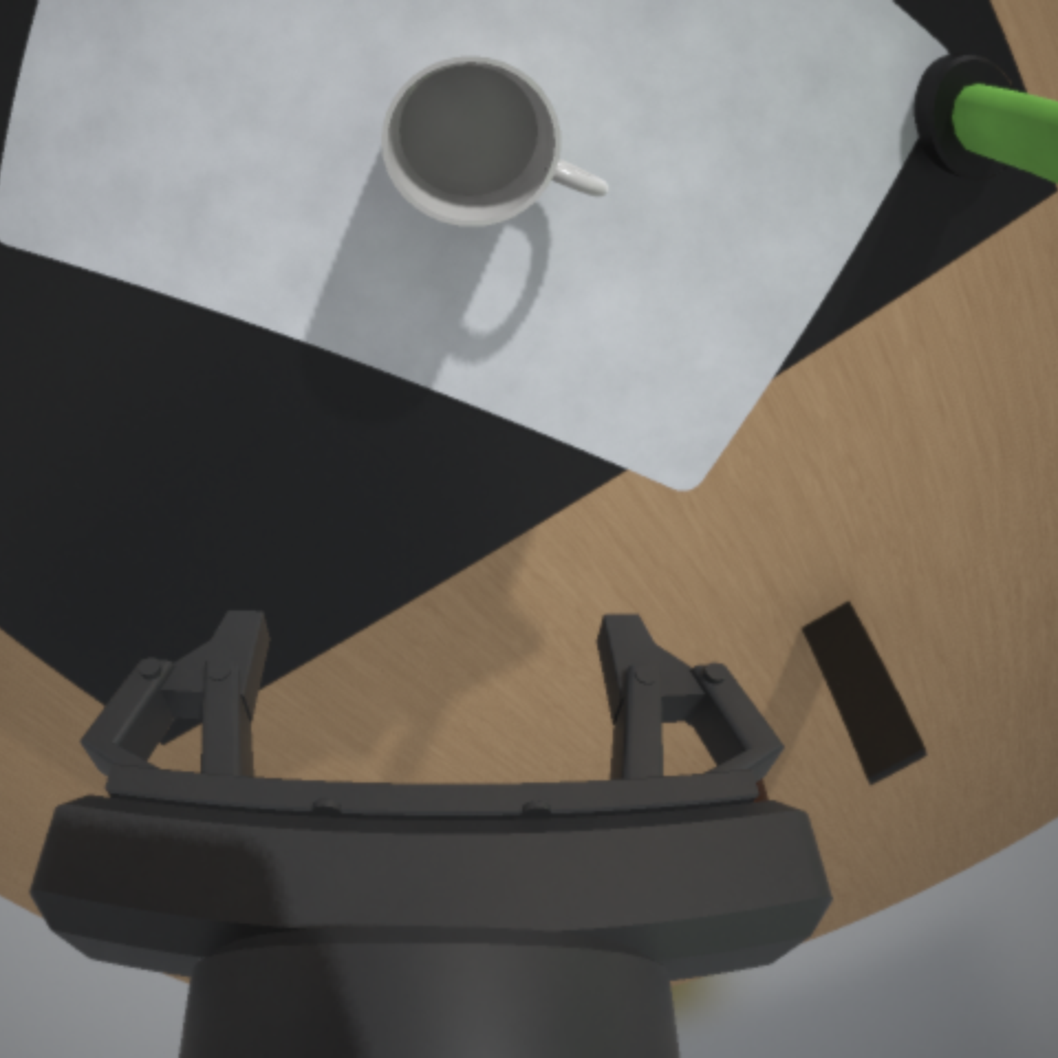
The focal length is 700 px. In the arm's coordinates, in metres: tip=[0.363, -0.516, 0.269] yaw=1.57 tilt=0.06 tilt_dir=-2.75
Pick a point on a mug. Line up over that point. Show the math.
Mug: pixel (477, 142)
Where the gripper would land: (448, 248)
Error right in the image ≈ 0.016 m
Error up in the image ≈ 0.070 m
Image right, in the arm's axes = (cos(yaw), sin(yaw)) = (cos(1.57), sin(1.57)) = (0.001, 1.000)
Image up, in the arm's axes = (-sin(yaw), cos(yaw)) = (-1.000, 0.001)
Move = error right × image right + error up × image up = 0.016 × (0.001, 1.000) + 0.070 × (-1.000, 0.001) = (-0.070, 0.016) m
Goal = tip + move = (0.363, -0.516) + (-0.070, 0.016) = (0.293, -0.500) m
Distance to move = √((-0.070)² + 0.016²) = 0.072 m
Lined up already (within 0.02 m)? 0.072 ≥ 0.02, so no
